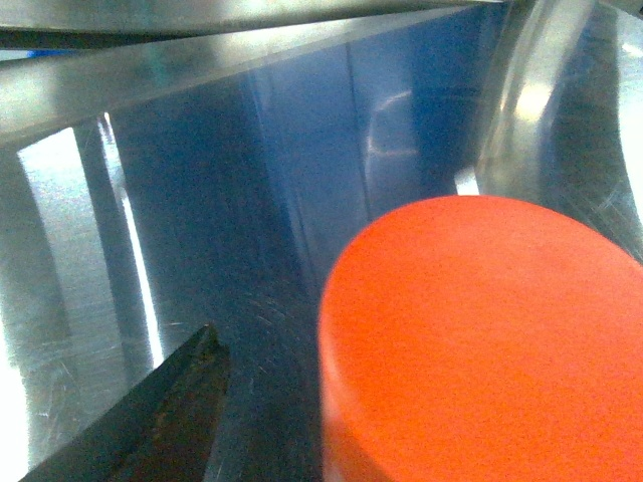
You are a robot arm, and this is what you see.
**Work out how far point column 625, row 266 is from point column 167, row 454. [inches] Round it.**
approx. 3 in

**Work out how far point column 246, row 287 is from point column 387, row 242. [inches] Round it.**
approx. 4 in

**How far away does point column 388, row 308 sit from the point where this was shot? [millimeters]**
approx. 61 mm

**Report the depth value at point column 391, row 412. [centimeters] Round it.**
approx. 5 cm

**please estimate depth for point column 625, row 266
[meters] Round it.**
approx. 0.07 m

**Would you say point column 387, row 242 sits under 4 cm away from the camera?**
no

